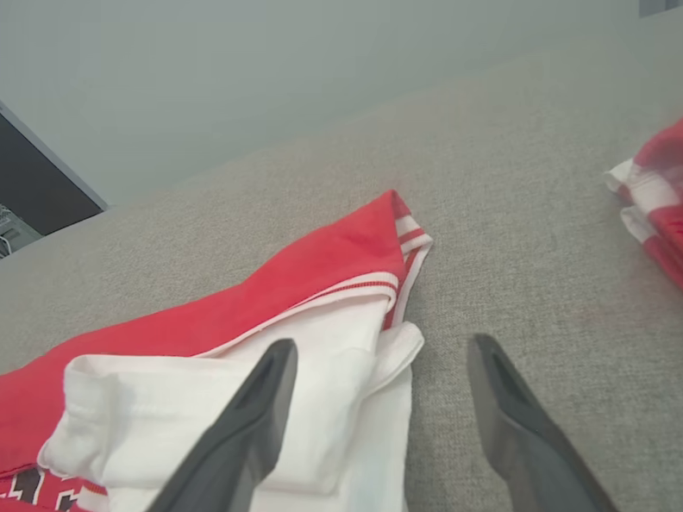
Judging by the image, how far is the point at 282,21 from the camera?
56.2 centimetres

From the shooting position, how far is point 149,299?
29.2 cm

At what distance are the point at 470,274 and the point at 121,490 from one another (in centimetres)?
15.6

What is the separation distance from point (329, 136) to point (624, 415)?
287mm

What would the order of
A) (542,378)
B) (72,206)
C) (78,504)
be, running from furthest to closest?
(72,206) → (78,504) → (542,378)

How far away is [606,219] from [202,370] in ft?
0.56

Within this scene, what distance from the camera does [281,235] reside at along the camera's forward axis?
10.58 inches

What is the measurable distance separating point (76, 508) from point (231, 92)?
57.2cm

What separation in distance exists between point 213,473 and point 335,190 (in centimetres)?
22.3

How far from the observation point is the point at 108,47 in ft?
1.97

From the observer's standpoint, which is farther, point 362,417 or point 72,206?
point 72,206

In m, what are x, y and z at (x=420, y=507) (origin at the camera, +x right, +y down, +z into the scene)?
(0.025, 0.078, 0.126)

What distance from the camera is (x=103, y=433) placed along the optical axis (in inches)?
6.02

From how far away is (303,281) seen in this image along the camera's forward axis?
0.18 m

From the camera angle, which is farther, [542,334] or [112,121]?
[112,121]

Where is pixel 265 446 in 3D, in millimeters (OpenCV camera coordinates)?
(-15, 37, 82)

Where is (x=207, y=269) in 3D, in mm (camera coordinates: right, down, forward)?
(-86, 9, 282)

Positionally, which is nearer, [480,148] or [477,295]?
[477,295]

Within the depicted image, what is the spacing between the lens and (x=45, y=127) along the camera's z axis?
691mm

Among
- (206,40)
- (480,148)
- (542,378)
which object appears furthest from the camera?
(206,40)

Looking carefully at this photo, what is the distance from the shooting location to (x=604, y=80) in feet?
0.78

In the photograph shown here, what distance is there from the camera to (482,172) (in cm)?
22.2

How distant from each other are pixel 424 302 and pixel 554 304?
51 mm
